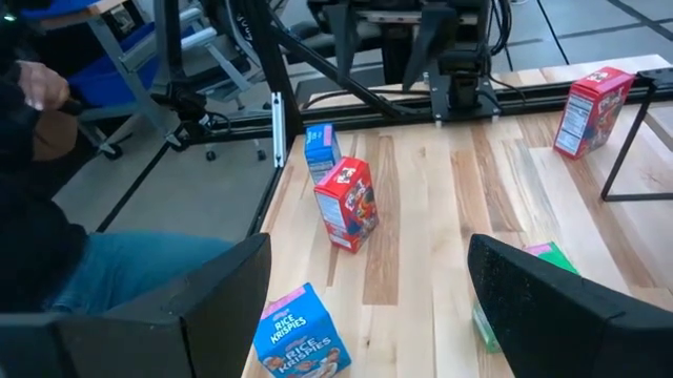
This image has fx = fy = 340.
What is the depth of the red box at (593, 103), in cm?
48.9
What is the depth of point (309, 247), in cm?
53.2
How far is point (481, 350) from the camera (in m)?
0.376
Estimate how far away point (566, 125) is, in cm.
53.6
